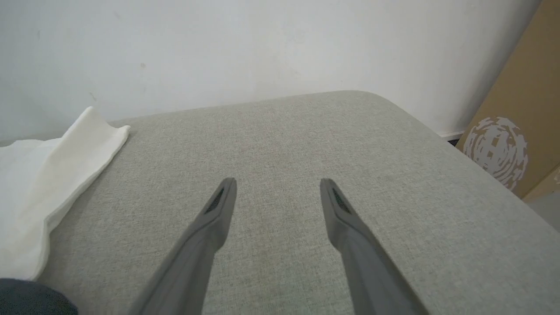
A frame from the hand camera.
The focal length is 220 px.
Prompt: Seen from the camera, which is farther off, the point at (x=122, y=222) or the point at (x=229, y=287)? Tell me briefly.
Response: The more distant is the point at (x=122, y=222).

Prompt: What is the depth value of the point at (x=203, y=172)? Tell me briefly.
Response: Somewhere near 222 millimetres.

Prompt: does the point at (x=231, y=194) sit closer to the lens than the point at (x=125, y=19) does
Answer yes or no.
Response: Yes

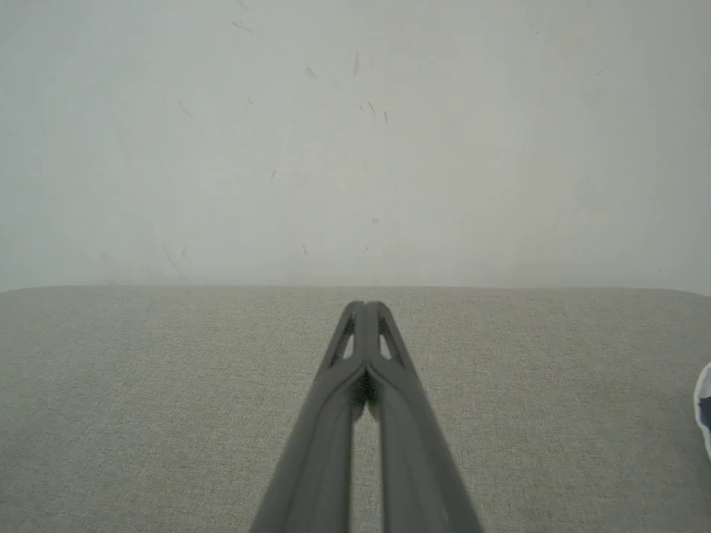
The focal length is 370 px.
Prompt: Seen from the camera, which is farther off, the point at (x=695, y=364) or the point at (x=557, y=204)? Tell me briefly.
Response: The more distant is the point at (x=557, y=204).

Prompt: What is the depth value of the point at (x=255, y=248)? Tell me briefly.
Response: Somewhere near 640 millimetres.

Prompt: does the point at (x=271, y=386) sit closer to the lens than the point at (x=92, y=66) does
Answer yes or no.
Response: Yes

